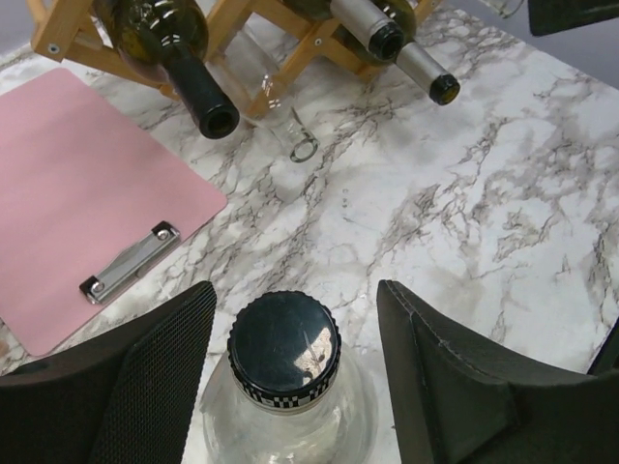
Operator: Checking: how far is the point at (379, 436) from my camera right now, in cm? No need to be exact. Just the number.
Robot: 32
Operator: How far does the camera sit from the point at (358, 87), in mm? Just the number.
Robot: 522
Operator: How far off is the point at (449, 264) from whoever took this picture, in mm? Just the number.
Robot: 398
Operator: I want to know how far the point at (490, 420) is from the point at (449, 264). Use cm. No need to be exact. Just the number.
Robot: 35
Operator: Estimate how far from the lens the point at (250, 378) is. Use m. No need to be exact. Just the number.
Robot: 0.10
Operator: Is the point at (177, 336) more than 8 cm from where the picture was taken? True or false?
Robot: true
